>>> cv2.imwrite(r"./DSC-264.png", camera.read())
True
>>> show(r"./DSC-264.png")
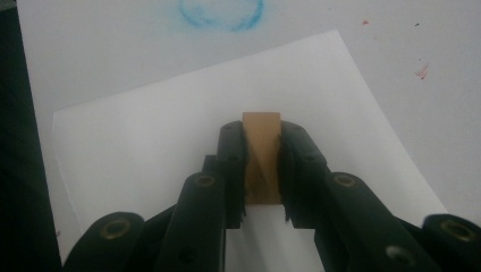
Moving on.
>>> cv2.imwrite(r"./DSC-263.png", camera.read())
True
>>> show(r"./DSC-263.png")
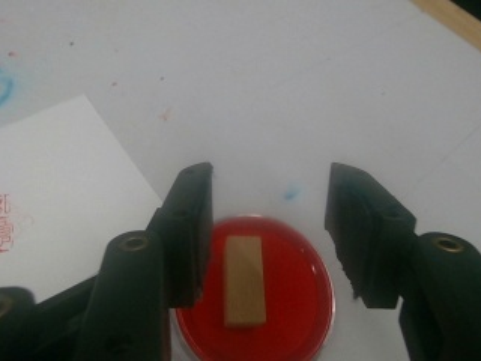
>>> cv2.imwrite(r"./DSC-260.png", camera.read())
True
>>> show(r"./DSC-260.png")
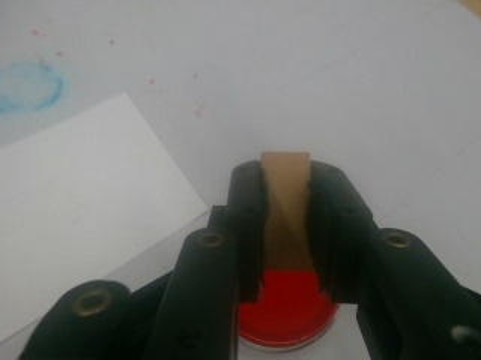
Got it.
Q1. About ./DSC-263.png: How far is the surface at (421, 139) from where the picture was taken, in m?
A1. ~0.241 m

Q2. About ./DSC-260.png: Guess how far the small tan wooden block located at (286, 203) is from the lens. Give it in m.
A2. ~0.100 m

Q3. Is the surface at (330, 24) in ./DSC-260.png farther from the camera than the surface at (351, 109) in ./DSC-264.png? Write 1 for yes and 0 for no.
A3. 1

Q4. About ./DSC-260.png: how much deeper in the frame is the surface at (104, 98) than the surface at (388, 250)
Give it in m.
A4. ~0.168 m

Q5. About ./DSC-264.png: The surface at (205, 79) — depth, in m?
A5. ~0.125 m

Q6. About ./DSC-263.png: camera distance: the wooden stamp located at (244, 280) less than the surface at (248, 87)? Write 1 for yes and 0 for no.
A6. 1

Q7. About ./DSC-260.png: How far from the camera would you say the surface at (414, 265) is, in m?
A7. ~0.062 m

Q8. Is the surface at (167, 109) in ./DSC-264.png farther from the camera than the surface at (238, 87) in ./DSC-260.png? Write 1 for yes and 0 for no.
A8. 0

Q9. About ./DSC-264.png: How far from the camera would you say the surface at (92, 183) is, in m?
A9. ~0.107 m

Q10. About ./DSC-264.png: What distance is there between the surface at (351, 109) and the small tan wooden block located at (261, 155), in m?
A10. ~0.062 m

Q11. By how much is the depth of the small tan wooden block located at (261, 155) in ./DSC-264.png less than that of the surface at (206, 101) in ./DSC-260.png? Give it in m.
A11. 0.146 m

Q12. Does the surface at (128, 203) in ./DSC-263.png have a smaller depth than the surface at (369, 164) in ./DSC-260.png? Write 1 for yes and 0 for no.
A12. 1

